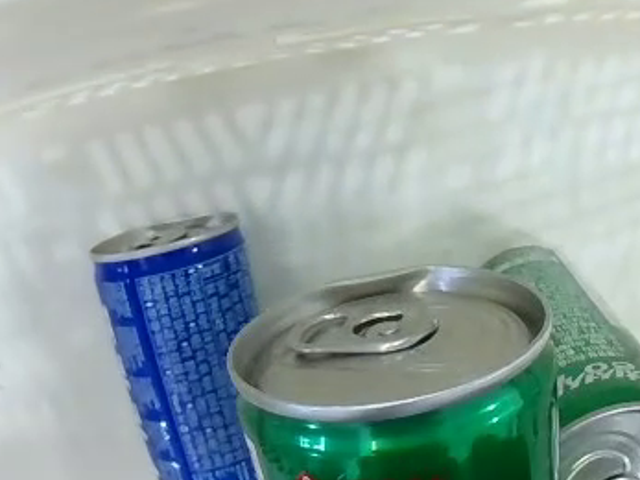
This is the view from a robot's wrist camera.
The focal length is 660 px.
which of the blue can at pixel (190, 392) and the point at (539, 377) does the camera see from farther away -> The blue can at pixel (190, 392)
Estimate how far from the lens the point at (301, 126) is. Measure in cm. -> About 24.2 centimetres
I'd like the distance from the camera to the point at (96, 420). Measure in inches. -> About 10.3 inches
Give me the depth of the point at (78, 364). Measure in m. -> About 0.256 metres
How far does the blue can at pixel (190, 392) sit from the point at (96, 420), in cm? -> About 7.7 centimetres
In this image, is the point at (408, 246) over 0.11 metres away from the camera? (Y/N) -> Y
